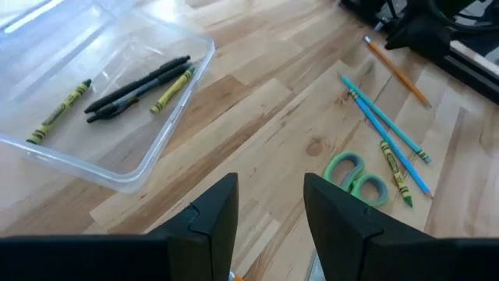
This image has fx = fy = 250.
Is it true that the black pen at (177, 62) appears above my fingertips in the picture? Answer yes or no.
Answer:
yes
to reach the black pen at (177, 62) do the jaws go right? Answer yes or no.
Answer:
no
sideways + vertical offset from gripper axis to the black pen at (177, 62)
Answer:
left by 10.4 cm; up by 4.2 cm
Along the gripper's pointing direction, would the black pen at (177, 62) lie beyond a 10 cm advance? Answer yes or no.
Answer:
yes
